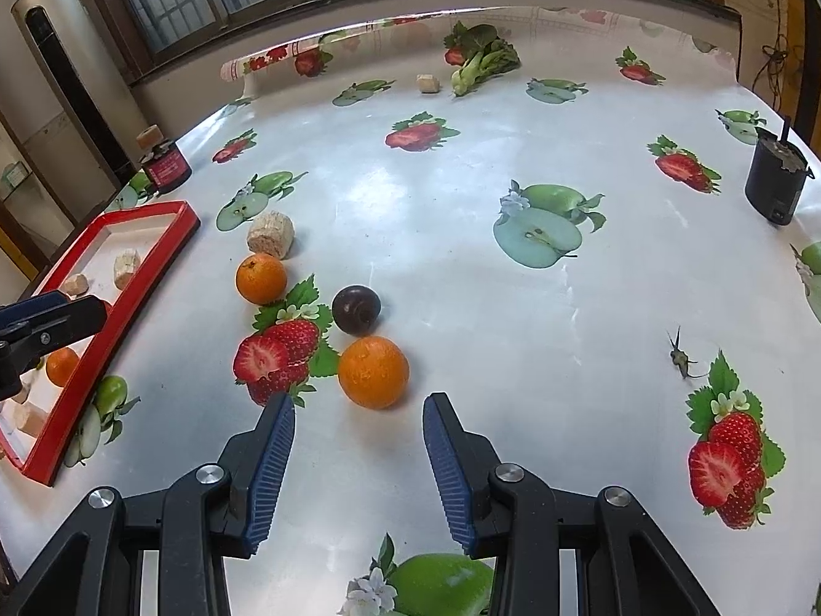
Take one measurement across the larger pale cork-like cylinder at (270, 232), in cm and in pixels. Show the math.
Physical size ≈ 3.4 cm
Edge pixels: (249, 227), (293, 239)
Apparent size = √((293 − 249)² + (239 − 227)²) = 46 px
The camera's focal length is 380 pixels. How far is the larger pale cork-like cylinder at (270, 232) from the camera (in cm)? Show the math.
Depth = focal length × physical size ÷ apparent size = 380 × 3.4 ÷ 46 = 28.1 cm
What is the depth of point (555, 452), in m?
0.144
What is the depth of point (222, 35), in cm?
129.0
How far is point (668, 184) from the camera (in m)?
0.218
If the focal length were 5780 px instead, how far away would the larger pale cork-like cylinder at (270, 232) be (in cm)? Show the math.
Depth = focal length × physical size ÷ apparent size = 5780 × 3.4 ÷ 46 = 427.2 cm
